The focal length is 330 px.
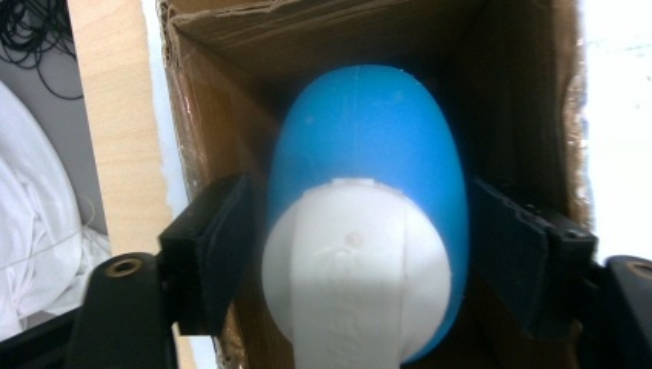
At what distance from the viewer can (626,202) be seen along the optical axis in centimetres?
21.6

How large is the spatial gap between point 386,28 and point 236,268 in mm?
91

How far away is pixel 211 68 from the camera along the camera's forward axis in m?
0.107

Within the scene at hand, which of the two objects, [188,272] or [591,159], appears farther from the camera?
[591,159]

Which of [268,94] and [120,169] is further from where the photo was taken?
[120,169]

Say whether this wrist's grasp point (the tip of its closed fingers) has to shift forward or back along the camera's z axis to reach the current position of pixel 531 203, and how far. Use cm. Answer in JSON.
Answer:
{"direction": "back", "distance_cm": 3.7}

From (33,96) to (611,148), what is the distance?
1.491 m

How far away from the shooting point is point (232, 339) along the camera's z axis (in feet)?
0.284

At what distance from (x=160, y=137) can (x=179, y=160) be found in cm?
2.8

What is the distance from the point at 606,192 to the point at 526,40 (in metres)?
0.188

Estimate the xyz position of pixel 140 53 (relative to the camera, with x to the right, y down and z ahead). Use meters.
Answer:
(-0.162, -0.115, 0.290)

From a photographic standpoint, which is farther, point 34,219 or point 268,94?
point 34,219

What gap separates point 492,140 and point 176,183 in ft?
0.833

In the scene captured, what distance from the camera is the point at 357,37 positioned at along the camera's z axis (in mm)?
117

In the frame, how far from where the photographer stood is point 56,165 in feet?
3.581

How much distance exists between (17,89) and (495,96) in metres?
1.512

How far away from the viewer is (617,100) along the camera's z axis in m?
0.213

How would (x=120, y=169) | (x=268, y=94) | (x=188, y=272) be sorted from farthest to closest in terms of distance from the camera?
(x=120, y=169) > (x=268, y=94) > (x=188, y=272)

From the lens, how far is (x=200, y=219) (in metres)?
0.073

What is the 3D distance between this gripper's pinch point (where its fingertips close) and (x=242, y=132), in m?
0.052

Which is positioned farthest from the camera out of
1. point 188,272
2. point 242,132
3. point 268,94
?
point 268,94

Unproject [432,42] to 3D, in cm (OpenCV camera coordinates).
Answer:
(4.3, -5.8, 13.5)

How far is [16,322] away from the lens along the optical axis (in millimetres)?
1117

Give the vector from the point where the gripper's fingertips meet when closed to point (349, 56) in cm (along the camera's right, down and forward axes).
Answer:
(0.0, -5.9, 2.1)

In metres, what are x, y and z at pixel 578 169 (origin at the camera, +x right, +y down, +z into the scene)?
(0.061, -0.004, 0.080)

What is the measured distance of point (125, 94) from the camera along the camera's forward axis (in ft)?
0.975

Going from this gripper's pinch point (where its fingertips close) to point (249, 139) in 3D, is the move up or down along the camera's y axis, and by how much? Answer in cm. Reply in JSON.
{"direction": "up", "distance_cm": 2.6}
